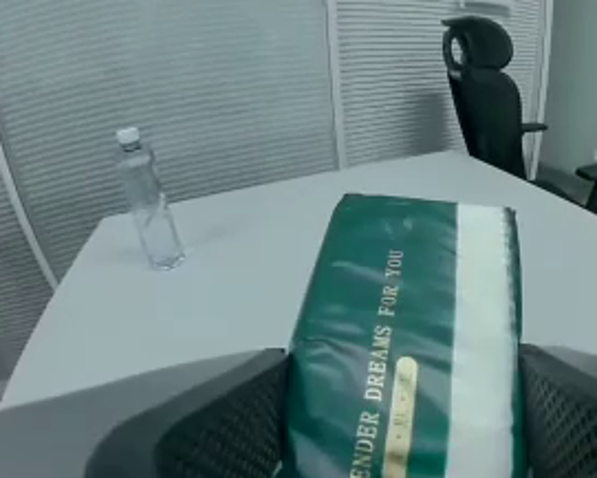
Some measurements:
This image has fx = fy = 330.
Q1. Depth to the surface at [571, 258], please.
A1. About 40.3 cm.

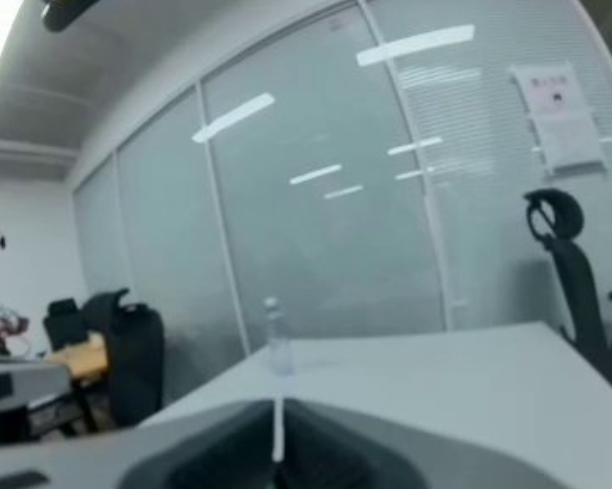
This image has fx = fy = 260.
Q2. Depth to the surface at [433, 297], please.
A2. About 104.6 cm.

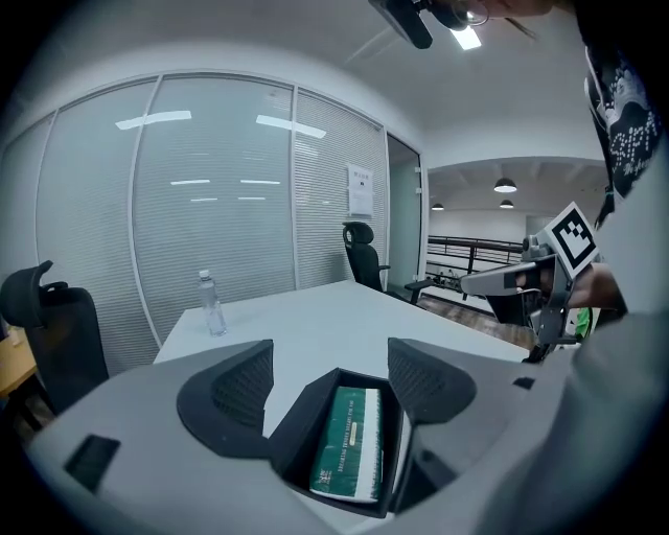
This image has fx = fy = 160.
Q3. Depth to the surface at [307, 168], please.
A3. About 109.2 cm.

